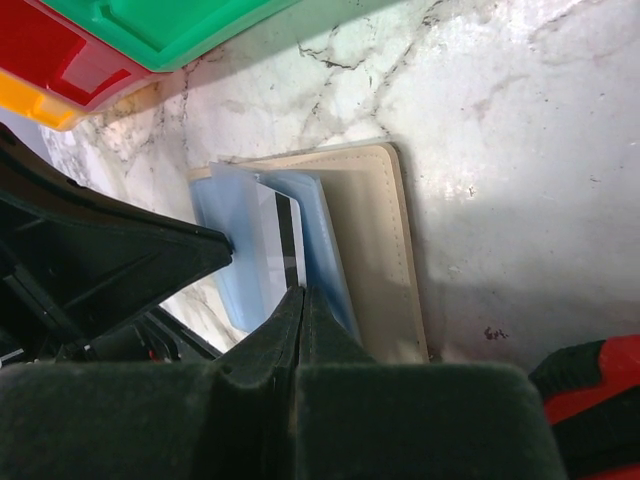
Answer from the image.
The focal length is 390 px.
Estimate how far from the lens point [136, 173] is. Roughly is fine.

Depth: 0.31 m.

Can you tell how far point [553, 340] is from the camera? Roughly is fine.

I'd say 0.10 m.

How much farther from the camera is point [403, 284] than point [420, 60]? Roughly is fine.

by 0.03 m

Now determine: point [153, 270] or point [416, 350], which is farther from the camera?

Point [153, 270] is more distant.

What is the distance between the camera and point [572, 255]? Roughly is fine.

Its depth is about 0.09 m.

